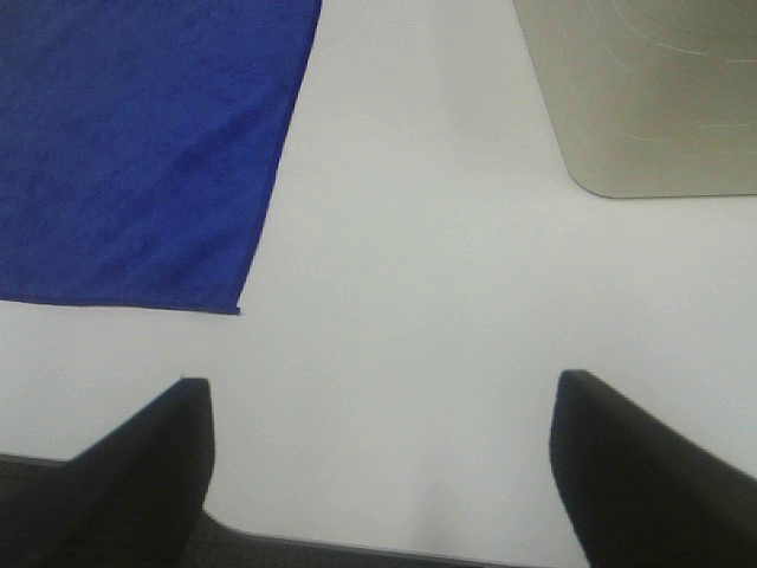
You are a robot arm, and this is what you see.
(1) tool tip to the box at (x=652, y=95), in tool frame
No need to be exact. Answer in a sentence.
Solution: You'd move 162 mm to the right, 40 mm up and 250 mm forward.
